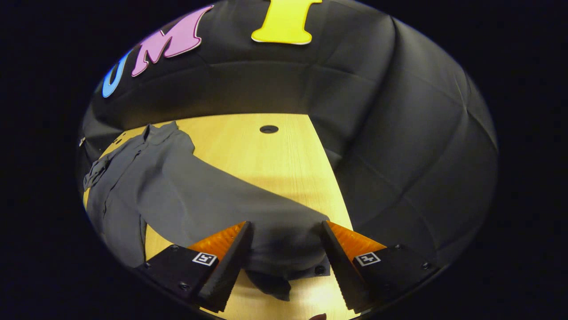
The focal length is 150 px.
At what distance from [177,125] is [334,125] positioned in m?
0.587

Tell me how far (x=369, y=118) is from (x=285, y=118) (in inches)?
10.84

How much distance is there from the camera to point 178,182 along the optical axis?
0.211m

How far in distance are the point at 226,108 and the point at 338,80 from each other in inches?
15.41

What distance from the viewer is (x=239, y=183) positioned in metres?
0.223

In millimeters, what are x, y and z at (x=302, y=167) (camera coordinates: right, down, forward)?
(34, 8, 274)

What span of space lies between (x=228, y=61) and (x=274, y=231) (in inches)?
18.59

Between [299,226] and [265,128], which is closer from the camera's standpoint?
[299,226]

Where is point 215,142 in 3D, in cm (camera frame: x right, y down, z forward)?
(-17.7, -6.3, 33.1)

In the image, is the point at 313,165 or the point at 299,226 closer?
the point at 299,226

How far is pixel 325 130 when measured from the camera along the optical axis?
0.483 metres

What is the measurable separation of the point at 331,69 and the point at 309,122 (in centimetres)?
21.5

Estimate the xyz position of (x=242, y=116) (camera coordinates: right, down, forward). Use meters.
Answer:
(-0.145, -0.186, 0.453)

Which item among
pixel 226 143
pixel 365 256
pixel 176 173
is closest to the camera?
pixel 365 256

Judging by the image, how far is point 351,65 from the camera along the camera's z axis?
0.299 m

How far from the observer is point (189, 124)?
0.412m

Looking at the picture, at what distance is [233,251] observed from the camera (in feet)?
0.265

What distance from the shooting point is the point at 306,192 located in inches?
8.95

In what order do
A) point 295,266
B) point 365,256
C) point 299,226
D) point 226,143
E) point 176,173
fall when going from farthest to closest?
point 226,143, point 176,173, point 299,226, point 295,266, point 365,256

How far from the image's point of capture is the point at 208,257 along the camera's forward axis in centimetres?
6.2

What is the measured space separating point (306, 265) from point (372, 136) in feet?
1.352

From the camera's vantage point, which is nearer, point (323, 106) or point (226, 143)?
point (226, 143)

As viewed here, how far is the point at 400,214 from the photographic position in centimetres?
28.4
